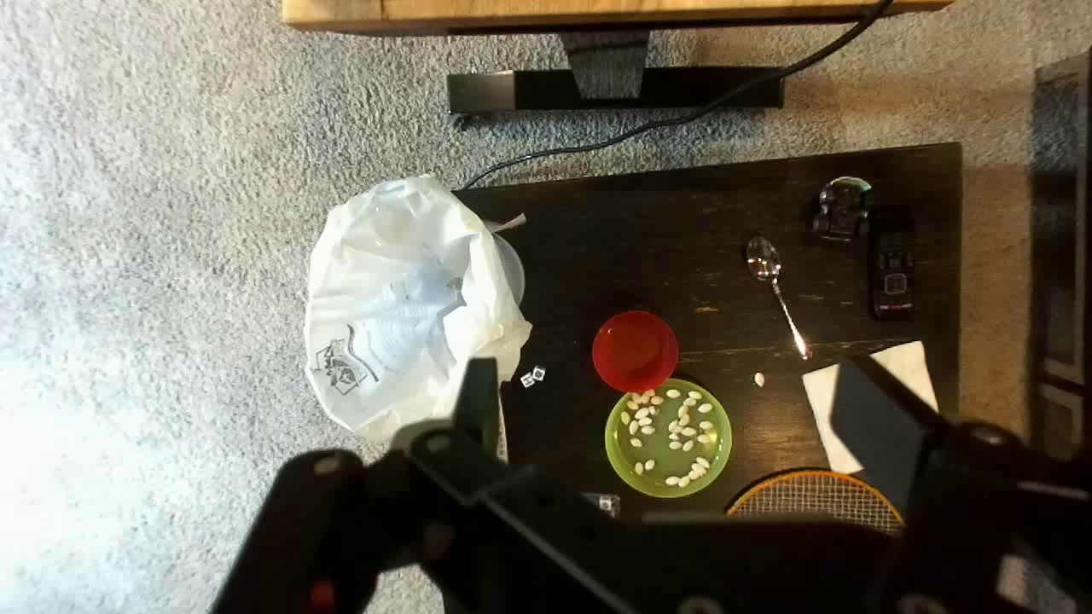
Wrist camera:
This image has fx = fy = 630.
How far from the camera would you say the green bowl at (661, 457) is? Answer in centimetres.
Roughly 94.3 cm

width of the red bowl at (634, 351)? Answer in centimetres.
Roughly 12.6 cm

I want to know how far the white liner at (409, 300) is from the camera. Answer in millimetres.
Roughly 680 mm

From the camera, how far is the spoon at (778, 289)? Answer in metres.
Roughly 0.891 m

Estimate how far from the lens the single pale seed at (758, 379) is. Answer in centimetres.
Roughly 91.5 cm

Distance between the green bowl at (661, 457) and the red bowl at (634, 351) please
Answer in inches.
Roughly 6.6 in

